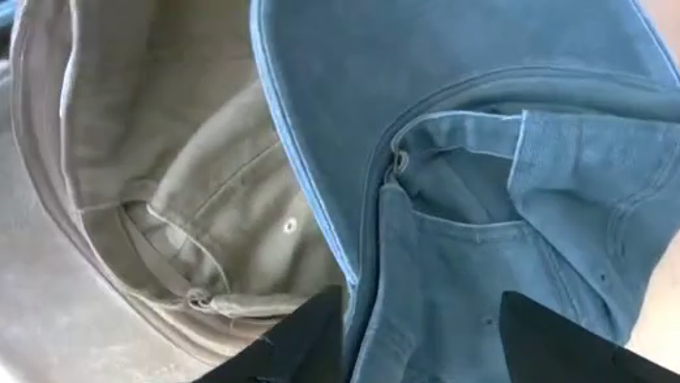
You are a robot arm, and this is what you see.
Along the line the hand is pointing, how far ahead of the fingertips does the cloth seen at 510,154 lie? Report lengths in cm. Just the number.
8.2
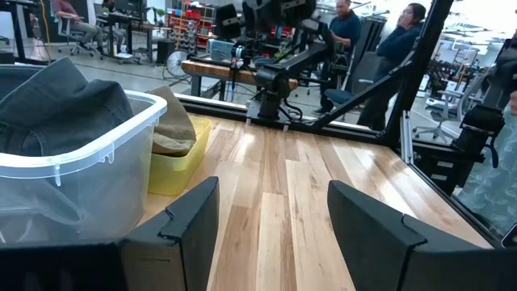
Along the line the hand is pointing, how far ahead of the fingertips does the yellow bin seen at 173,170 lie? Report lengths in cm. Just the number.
26.0
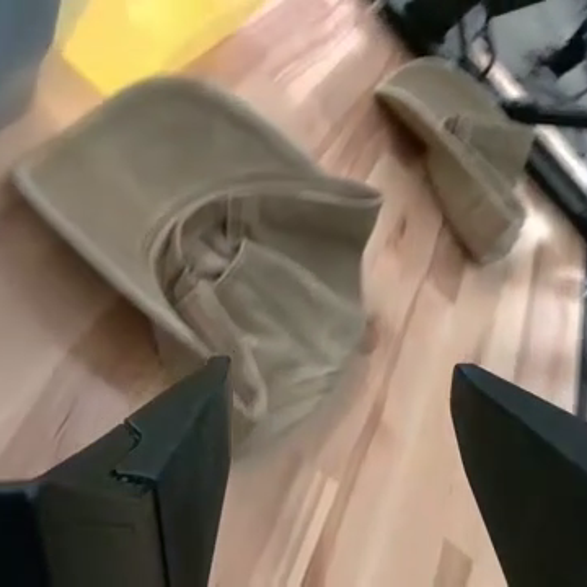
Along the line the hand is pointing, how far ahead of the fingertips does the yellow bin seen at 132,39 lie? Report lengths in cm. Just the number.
27.4
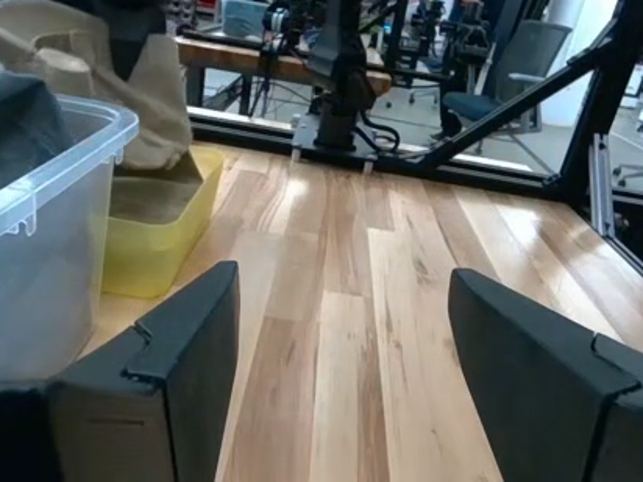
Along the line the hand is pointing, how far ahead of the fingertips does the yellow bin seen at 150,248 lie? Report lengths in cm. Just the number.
26.0
